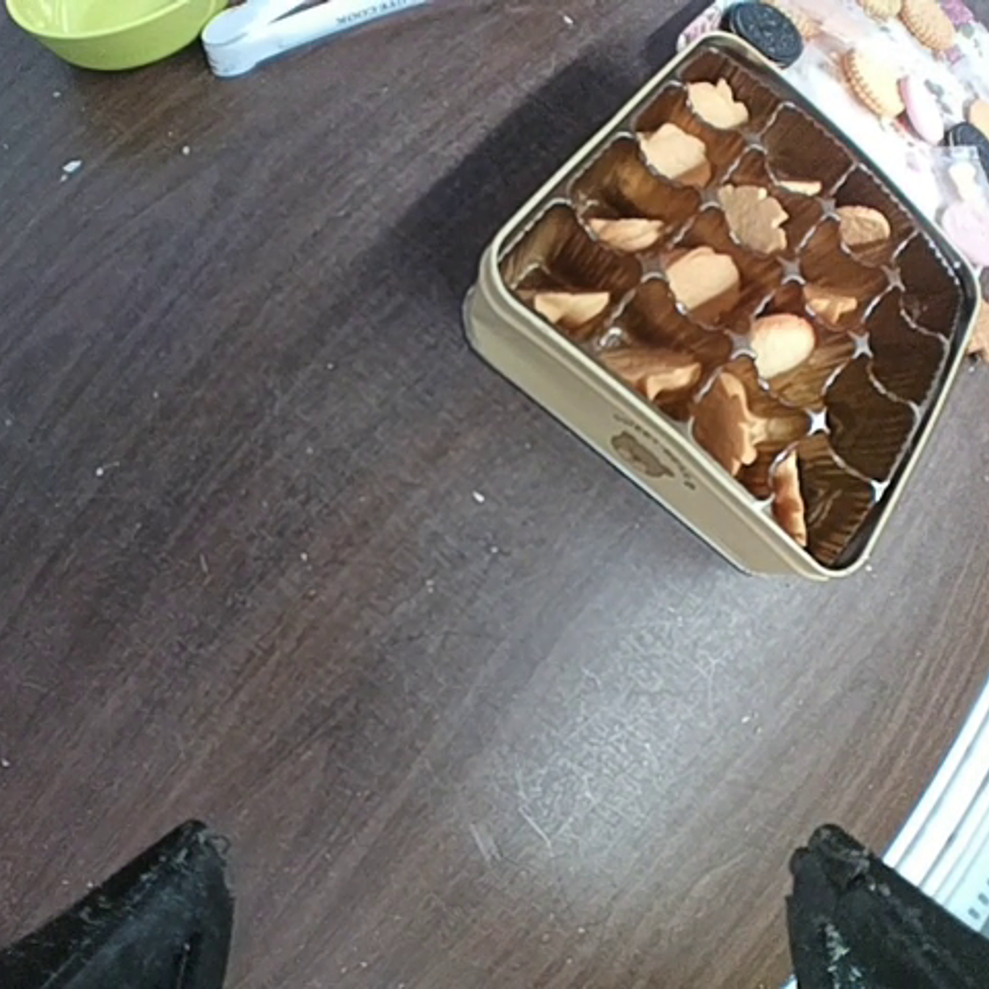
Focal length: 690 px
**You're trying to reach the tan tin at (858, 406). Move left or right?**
right

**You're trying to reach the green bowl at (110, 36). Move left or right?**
left

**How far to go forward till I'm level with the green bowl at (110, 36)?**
7.8 inches

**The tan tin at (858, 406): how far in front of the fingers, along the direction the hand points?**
7.9 inches

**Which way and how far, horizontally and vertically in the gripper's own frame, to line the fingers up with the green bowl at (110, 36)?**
left 6.3 inches; up 7.0 inches

